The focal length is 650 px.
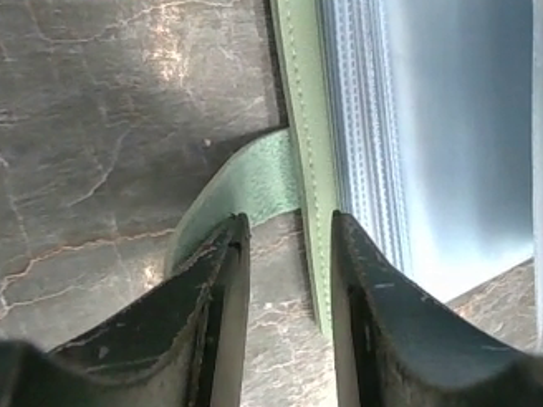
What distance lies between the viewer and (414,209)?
0.179 metres

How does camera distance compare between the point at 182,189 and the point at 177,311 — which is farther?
the point at 182,189

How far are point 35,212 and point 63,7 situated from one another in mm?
43

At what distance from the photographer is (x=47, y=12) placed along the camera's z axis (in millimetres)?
121

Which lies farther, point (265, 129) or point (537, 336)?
point (537, 336)

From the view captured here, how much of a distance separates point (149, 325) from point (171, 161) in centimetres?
6.2

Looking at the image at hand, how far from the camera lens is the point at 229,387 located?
10.3 centimetres

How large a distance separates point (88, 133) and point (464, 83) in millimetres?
96

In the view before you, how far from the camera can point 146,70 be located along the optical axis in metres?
0.134

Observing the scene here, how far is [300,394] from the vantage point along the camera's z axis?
19.0 cm

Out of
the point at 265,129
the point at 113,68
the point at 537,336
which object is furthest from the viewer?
the point at 537,336

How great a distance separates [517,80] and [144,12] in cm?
10.4

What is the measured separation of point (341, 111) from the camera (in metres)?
0.156

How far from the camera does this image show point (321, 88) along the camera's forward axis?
0.154 metres

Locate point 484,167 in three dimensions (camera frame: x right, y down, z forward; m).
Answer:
(0.060, -0.010, 0.182)

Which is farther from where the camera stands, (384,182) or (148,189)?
(384,182)

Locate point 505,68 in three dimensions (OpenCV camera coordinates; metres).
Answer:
(0.064, -0.037, 0.171)

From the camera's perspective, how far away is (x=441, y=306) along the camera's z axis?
94 millimetres

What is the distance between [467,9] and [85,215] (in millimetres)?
105

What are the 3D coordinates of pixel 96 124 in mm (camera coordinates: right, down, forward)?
(-36, -16, 134)

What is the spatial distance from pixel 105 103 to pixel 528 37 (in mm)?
115

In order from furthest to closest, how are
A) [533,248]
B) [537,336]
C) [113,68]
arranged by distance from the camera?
[537,336] → [533,248] → [113,68]

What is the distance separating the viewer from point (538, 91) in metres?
0.174
